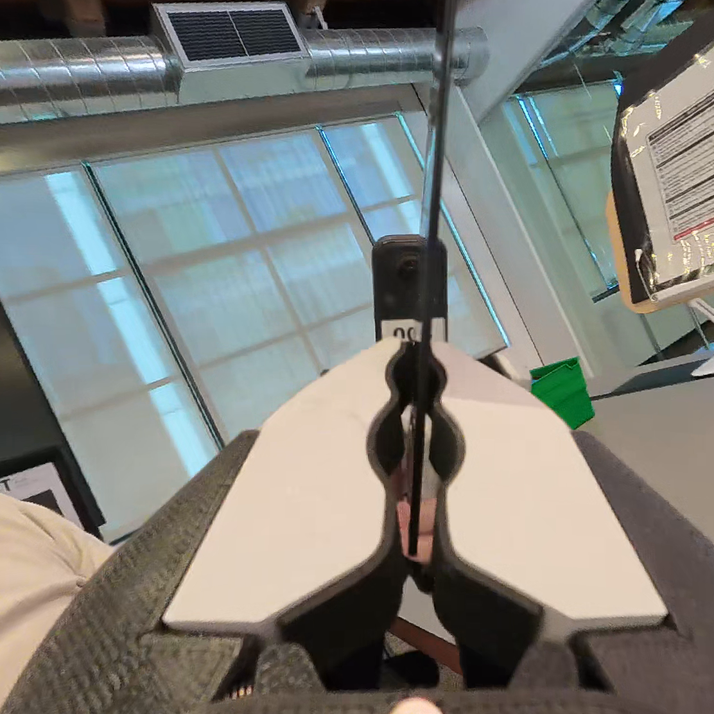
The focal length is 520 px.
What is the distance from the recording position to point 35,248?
307.3 cm

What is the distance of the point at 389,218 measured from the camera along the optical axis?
394.2cm

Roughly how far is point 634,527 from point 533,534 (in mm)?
15

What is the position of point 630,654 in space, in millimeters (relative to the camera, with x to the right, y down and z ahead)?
(32, 35, 56)

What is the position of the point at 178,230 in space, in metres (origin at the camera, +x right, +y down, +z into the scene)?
(-1.047, -0.769, 3.373)

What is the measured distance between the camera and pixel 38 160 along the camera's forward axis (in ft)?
10.191

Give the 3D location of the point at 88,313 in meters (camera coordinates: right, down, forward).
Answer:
(-1.436, -0.234, 3.086)

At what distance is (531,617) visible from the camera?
62 millimetres

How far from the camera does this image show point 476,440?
0.298 ft

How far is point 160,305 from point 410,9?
287.8cm

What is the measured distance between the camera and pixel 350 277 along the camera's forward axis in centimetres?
371.1

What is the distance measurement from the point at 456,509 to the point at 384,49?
3704mm

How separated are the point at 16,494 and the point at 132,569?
3.309 ft

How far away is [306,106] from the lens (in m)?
3.785

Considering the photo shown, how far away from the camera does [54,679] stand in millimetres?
62

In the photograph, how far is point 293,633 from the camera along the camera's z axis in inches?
2.55

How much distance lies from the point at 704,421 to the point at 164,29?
287.3 cm
